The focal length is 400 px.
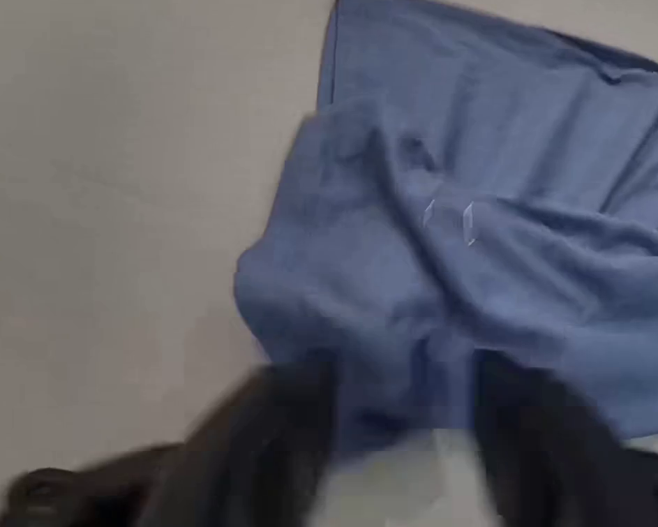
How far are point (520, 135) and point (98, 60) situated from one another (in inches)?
12.27

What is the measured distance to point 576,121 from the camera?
0.241 m

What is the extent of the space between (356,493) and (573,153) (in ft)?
0.784

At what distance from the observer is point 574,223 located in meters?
0.187

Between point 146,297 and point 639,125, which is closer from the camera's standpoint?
point 146,297

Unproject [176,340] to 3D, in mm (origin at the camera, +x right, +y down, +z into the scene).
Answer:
(-70, 37, 174)

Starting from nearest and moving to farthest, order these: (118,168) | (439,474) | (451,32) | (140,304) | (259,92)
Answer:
(439,474) < (140,304) < (118,168) < (259,92) < (451,32)

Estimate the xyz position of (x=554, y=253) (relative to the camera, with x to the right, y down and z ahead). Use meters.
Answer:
(0.109, -0.001, 0.172)

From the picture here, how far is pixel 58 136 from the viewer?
0.215 m

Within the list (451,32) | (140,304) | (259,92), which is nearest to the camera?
(140,304)

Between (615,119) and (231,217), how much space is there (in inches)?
11.65

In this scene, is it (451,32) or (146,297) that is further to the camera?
(451,32)

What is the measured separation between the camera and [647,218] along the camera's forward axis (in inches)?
8.01

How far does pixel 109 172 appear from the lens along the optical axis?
206mm

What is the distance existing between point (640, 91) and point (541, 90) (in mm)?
132

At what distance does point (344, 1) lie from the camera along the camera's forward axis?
0.284m

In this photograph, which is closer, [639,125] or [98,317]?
[98,317]

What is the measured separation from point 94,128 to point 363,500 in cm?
25.0

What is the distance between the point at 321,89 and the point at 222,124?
0.224ft

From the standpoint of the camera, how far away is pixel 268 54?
25.4 centimetres

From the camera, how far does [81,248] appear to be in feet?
0.614

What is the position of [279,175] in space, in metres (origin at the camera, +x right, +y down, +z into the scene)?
(-0.028, -0.047, 0.212)

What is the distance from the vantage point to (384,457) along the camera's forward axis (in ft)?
0.528
